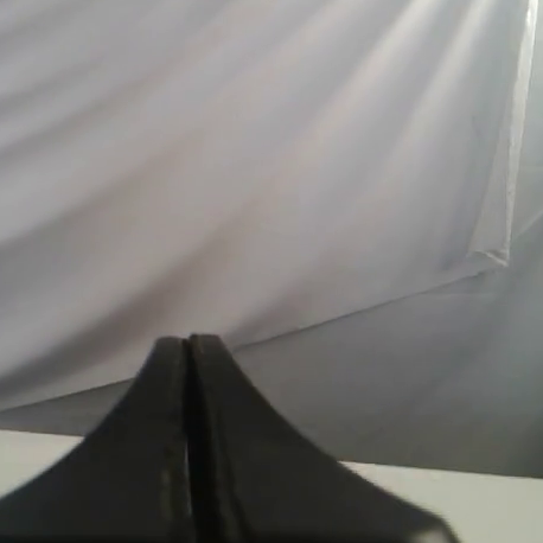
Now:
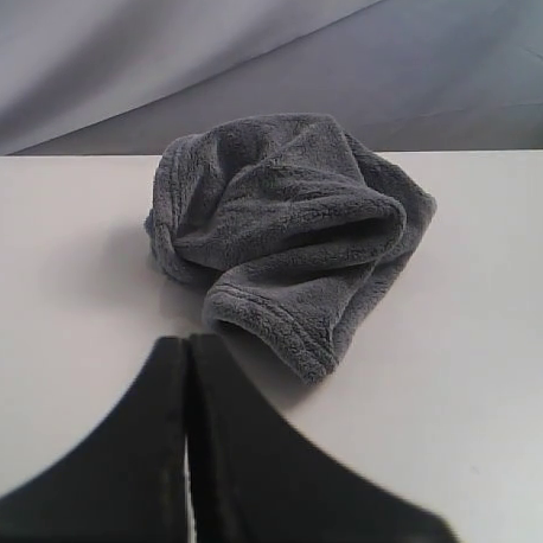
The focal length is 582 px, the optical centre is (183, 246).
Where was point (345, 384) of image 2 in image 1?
out of view
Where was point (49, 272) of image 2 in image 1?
out of view
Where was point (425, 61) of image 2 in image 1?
[410, 363]
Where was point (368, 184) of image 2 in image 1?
hidden
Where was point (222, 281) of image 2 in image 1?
out of view
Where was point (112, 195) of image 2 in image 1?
hidden
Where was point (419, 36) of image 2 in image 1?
[403, 341]
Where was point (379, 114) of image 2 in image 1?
[370, 407]
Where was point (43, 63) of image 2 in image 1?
[63, 331]
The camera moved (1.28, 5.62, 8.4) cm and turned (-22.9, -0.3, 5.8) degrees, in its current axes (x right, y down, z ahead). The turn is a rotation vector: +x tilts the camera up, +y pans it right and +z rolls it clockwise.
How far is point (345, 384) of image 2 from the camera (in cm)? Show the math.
Same point in image 1: out of view, so can't triangulate
Depth by eye ≈ 37.2 cm
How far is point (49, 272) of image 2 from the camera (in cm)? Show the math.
Same point in image 1: out of view, so can't triangulate
Depth by eye ≈ 48.7 cm
